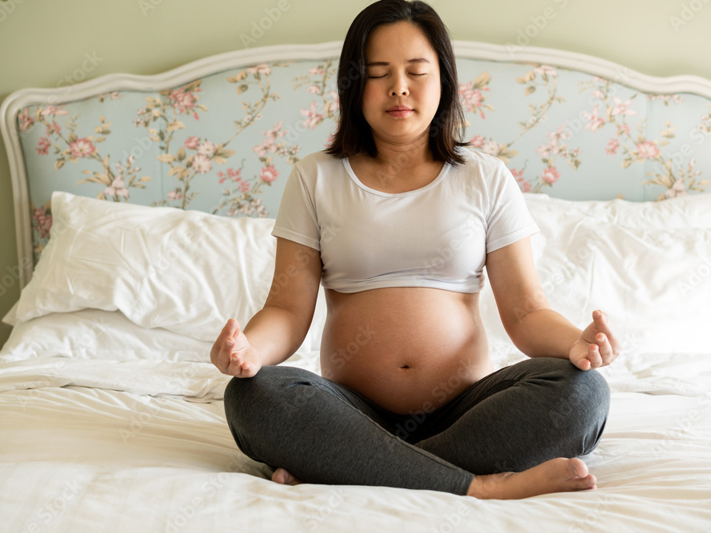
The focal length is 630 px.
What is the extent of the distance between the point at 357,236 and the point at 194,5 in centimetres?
139

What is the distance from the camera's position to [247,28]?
2.06 metres

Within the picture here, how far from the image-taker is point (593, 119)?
6.56 ft

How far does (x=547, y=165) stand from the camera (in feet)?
6.62

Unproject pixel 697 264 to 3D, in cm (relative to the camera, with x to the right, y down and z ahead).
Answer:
(90, 0, 162)

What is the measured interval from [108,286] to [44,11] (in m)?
1.04

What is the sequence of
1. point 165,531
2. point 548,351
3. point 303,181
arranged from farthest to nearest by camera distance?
1. point 303,181
2. point 548,351
3. point 165,531

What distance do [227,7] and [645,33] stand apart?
1381mm

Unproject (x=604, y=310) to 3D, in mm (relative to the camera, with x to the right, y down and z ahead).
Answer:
(642, 114, 1605)

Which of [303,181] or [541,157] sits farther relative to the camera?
[541,157]

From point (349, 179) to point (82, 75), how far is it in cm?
136

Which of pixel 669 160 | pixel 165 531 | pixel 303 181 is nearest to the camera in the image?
pixel 165 531

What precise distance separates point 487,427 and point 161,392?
720 millimetres

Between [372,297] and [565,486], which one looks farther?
[372,297]

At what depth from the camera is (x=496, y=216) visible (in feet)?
3.58

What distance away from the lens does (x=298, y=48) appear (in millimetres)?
2014

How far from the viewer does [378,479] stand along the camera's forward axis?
2.60 feet

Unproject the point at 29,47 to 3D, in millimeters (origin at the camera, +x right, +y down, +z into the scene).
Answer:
(-1055, -709, 2047)

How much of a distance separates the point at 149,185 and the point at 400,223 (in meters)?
1.23

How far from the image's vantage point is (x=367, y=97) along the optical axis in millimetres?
1079

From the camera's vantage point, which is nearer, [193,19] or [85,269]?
[85,269]

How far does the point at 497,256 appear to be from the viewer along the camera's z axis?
1.09m

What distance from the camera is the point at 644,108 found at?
2.00 meters
